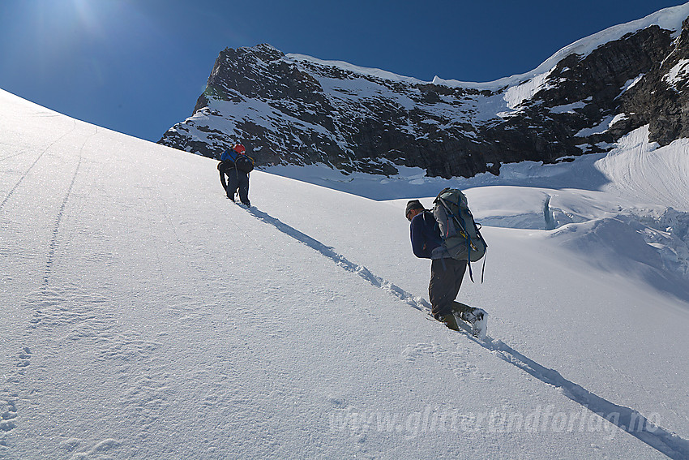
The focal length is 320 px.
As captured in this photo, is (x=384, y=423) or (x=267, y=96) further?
(x=267, y=96)

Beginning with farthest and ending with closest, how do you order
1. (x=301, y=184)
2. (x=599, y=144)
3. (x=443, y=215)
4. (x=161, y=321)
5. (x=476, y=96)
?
(x=476, y=96) → (x=599, y=144) → (x=301, y=184) → (x=443, y=215) → (x=161, y=321)

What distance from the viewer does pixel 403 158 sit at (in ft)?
199

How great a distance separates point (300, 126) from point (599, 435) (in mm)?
66324

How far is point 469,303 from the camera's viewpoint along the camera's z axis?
3.47m

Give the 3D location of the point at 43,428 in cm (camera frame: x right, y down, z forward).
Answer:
(-98, 65, 103)

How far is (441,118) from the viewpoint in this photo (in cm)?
6738

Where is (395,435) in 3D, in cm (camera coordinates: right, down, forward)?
(22, 90, 138)

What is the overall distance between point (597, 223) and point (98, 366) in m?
11.8

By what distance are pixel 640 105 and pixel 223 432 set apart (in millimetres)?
68138

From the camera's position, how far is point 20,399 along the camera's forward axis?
3.60 ft

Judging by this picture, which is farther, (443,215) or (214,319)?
(443,215)

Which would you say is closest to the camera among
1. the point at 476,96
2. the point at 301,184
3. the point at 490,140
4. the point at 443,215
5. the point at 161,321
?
the point at 161,321

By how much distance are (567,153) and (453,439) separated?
63702 mm

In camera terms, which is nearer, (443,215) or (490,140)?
(443,215)

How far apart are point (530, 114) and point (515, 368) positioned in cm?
7228

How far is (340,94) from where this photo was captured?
74938mm

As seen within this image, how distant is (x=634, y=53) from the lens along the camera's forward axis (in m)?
54.9

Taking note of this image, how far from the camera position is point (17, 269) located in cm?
193

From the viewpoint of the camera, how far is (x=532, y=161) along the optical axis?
55125 mm

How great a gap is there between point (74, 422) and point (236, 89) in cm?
7785

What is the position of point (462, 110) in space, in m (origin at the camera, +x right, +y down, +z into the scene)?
(25.97, -26.23, 69.62)

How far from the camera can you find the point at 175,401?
1275 mm
